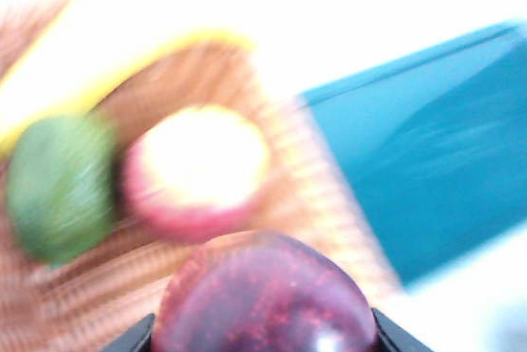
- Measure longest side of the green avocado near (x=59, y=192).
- 3.2 inches
